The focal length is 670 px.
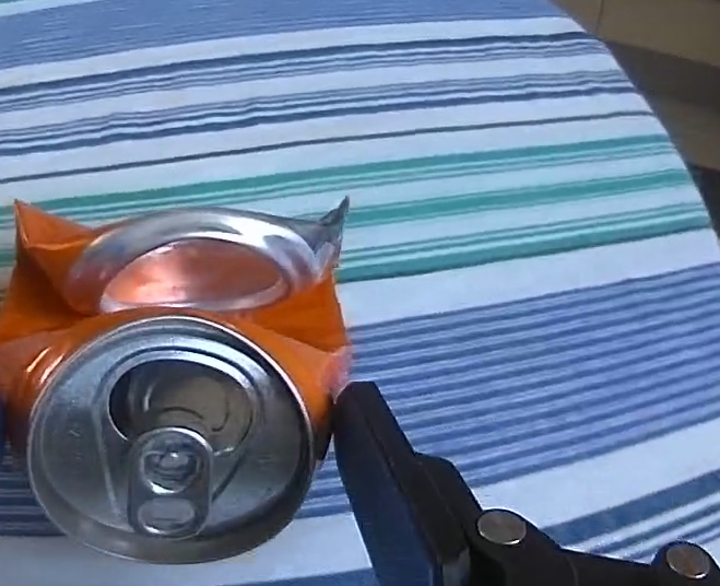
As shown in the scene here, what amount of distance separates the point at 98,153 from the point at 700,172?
95.0 centimetres

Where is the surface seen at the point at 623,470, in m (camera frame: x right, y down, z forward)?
(0.073, 0.047, 0.168)

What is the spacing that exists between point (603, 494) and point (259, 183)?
14.3 cm

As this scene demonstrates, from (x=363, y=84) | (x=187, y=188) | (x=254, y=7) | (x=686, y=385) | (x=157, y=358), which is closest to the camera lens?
(x=157, y=358)

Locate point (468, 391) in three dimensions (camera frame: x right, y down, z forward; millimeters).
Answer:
(30, 26, 179)

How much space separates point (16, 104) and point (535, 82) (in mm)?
213

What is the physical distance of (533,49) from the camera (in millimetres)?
279

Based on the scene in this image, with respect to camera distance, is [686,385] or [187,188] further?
[187,188]

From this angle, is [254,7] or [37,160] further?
[254,7]

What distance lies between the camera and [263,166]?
0.729 ft

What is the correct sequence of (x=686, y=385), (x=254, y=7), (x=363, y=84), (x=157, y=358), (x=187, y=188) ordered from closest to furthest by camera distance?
1. (x=157, y=358)
2. (x=686, y=385)
3. (x=187, y=188)
4. (x=363, y=84)
5. (x=254, y=7)

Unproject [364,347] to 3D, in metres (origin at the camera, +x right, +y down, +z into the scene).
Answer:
(0.001, 0.015, 0.184)

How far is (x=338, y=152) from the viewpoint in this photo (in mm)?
229

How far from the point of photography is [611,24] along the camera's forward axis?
897 mm

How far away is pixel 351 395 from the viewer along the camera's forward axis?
0.377 feet

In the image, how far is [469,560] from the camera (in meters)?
0.081

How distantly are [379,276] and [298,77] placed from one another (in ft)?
0.326

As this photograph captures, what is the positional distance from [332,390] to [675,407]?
11.7 centimetres

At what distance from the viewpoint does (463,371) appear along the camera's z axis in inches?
7.19

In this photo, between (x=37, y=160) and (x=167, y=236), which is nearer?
(x=167, y=236)

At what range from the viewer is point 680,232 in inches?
8.72

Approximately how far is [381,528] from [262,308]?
0.151 feet

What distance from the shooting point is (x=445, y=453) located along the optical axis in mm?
168
